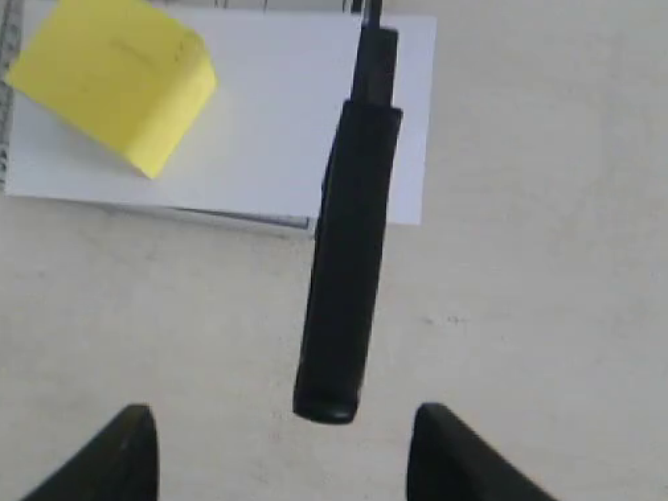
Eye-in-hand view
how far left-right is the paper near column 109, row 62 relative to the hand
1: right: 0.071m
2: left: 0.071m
2
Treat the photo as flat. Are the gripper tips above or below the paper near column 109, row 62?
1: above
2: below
2
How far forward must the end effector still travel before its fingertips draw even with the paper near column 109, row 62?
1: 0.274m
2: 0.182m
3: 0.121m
2
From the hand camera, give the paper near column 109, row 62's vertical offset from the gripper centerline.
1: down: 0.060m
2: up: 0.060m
2
